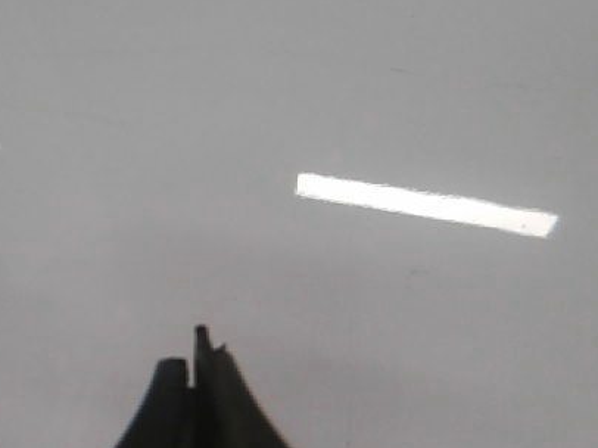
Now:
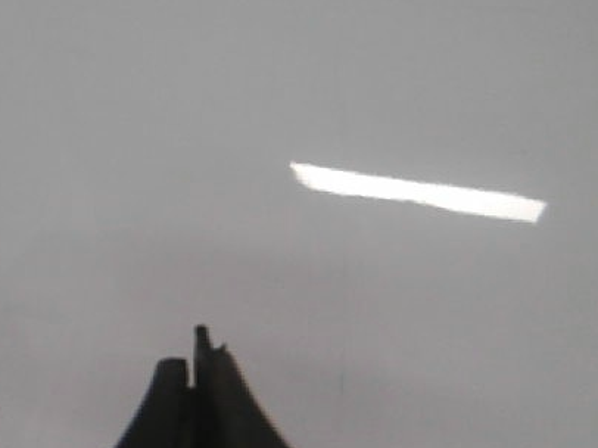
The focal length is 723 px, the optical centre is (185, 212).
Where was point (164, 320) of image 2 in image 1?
hidden
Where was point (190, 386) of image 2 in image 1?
on the gripper
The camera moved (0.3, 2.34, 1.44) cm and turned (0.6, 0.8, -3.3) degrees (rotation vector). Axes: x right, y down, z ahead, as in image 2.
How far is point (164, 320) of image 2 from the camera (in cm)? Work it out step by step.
Match in image 1: hidden, so can't triangulate
Depth ~ 37.4 cm
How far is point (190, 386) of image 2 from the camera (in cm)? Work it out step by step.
Match in image 1: it moves with the camera, so can't triangulate
Depth ~ 10.2 cm
